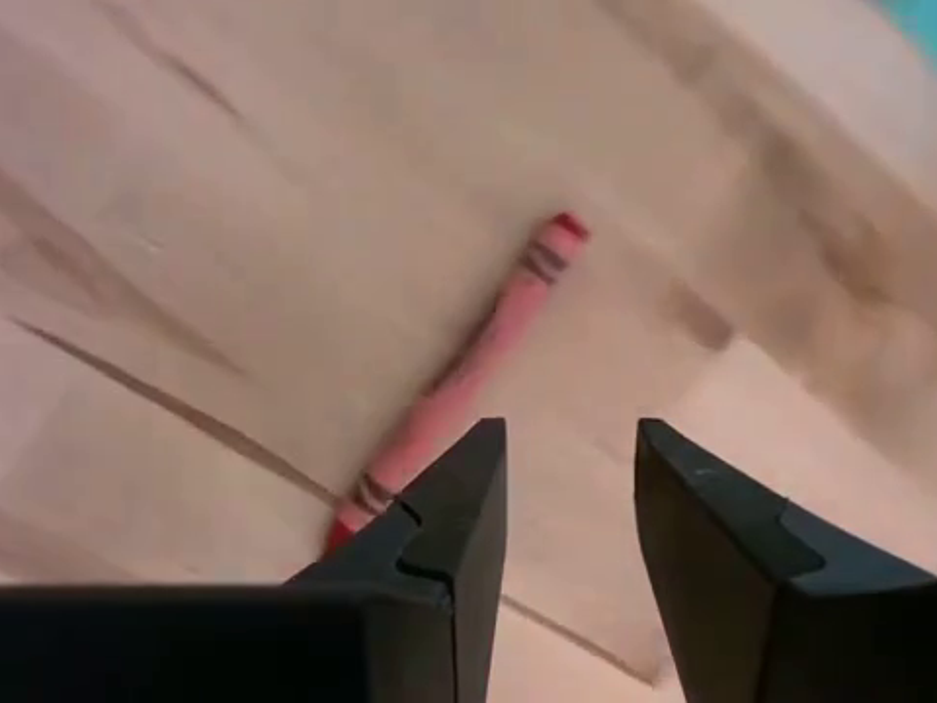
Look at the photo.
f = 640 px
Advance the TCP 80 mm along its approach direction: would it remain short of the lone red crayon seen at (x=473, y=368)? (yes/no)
no
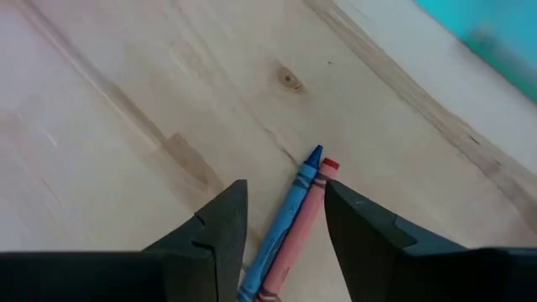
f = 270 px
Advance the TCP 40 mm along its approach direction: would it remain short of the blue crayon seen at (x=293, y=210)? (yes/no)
no
